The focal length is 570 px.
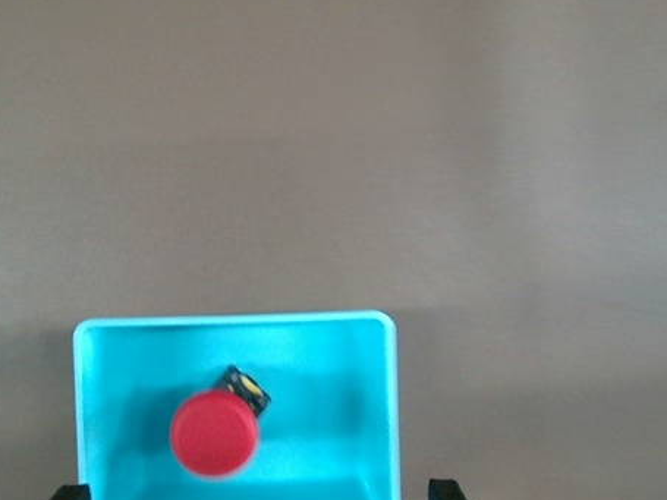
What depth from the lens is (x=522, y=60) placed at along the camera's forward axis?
34.1 centimetres

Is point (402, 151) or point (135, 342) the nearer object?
point (135, 342)

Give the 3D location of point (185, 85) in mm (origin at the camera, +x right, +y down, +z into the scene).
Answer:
(-85, -94, 325)

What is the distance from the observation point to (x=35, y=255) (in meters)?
0.313

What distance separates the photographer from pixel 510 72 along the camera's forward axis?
34.0 cm

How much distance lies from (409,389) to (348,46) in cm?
20.0

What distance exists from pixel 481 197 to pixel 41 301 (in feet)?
0.849

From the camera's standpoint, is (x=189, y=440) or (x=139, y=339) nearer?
(x=189, y=440)

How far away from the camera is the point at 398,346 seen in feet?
1.069

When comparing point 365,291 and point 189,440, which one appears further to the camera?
point 365,291

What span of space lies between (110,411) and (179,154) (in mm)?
145

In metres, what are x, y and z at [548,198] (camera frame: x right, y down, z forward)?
(0.124, -0.029, 0.337)

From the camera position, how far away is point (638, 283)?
1.110 feet

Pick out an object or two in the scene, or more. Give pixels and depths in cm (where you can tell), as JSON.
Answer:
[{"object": "red button", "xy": [214, 431], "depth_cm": 23.8}, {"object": "cyan box", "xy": [236, 326]}]

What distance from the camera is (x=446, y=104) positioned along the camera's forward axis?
33.6 cm

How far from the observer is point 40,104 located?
0.318 meters

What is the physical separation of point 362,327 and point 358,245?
5.2cm

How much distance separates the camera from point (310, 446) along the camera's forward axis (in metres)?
0.318
